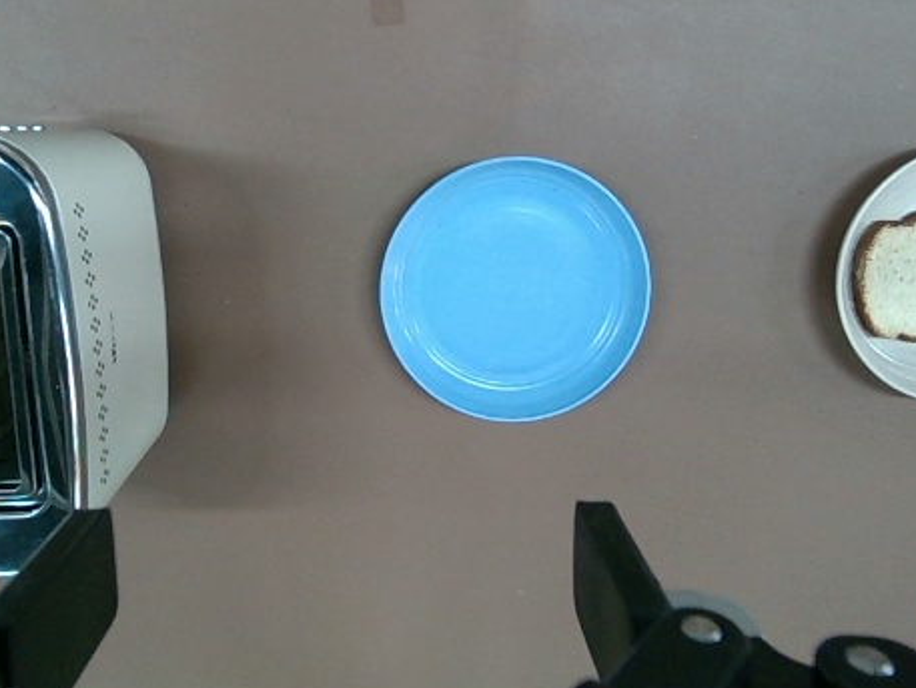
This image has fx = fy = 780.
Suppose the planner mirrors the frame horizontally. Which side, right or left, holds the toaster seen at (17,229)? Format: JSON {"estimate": "right"}
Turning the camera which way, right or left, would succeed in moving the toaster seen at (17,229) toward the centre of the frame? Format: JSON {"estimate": "left"}
